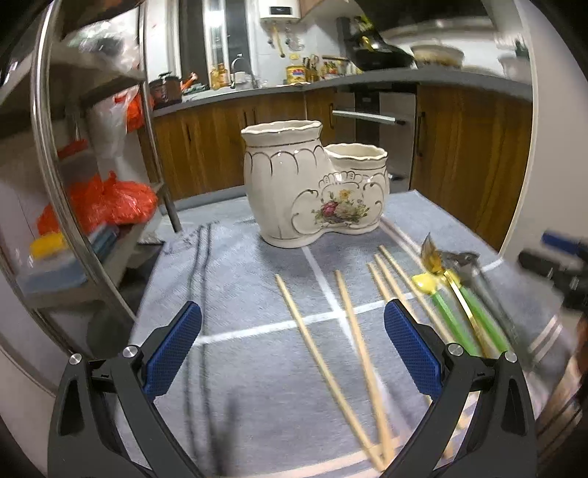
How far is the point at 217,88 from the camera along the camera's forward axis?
1.597 meters

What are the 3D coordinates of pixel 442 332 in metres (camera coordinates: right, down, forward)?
(0.124, 0.074, 0.144)

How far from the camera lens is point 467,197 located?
0.470 metres

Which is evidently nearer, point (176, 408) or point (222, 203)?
point (176, 408)

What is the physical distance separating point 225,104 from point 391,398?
161.7 centimetres

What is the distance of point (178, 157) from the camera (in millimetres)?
1363

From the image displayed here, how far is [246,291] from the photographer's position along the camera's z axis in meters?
0.208

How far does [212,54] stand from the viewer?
1474 mm

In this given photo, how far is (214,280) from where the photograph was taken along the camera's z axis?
22.3 centimetres

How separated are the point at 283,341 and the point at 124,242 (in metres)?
0.432

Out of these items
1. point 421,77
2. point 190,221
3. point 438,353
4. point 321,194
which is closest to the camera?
point 438,353

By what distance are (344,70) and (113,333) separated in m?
2.128

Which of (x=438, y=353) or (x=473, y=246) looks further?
(x=473, y=246)

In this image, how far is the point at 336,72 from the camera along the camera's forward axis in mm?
1462

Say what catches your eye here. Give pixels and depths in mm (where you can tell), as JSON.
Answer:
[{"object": "cream two-pot ceramic utensil holder", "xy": [312, 187], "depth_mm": 215}, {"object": "grey cloth", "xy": [250, 293], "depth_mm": 205}, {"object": "metal shelf rack", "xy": [51, 176]}]

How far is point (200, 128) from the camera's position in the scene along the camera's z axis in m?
1.302

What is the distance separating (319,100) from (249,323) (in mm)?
1382

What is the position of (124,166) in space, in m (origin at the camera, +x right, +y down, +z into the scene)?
(-0.950, -0.424, 0.979)
